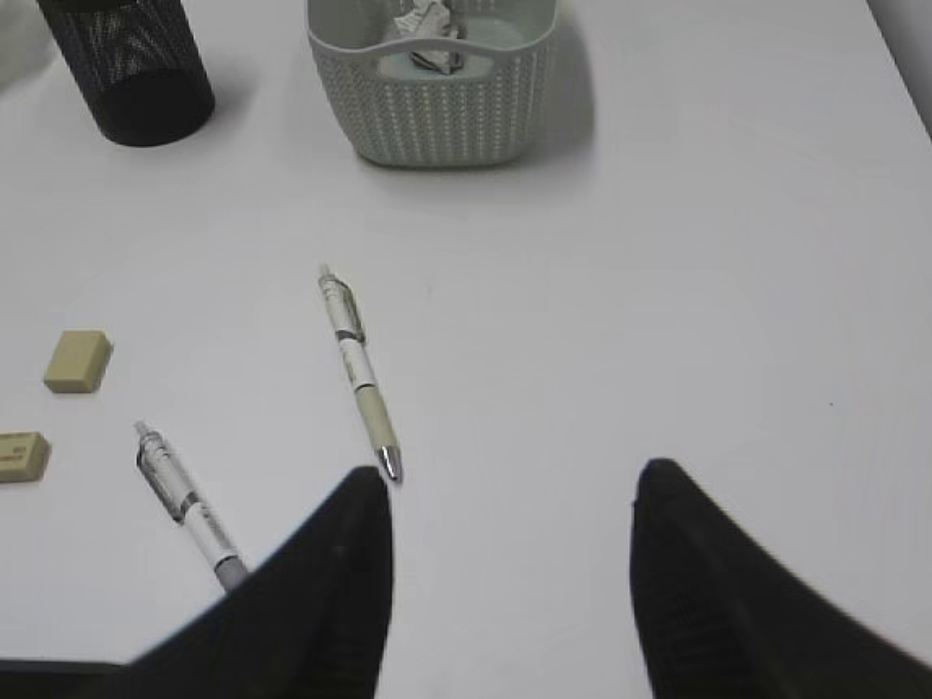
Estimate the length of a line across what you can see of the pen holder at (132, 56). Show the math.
Physical size ≈ 7.5 cm
Edges: (77, 81), (193, 39)
Size in the image = √((193 - 77)² + (81 - 39)²) = 123 px
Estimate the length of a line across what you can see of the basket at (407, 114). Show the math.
Physical size ≈ 12.9 cm
Edges: (322, 83), (545, 83)
Size in the image = 545 - 322 = 223 px
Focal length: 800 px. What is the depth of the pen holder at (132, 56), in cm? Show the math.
Distance from the camera = focal length · physical size / size in the image = 800 · 7.5 / 123 = 48.8 cm
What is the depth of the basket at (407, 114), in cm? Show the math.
Distance from the camera = focal length · physical size / size in the image = 800 · 12.9 / 223 = 46.3 cm
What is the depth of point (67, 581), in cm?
35.2
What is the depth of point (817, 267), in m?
0.46
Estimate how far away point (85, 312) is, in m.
0.44
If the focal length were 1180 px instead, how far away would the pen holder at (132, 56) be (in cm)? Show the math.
Distance from the camera = focal length · physical size / size in the image = 1180 · 7.5 / 123 = 72.0 cm
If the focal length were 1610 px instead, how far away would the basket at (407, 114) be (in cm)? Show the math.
Distance from the camera = focal length · physical size / size in the image = 1610 · 12.9 / 223 = 93.1 cm
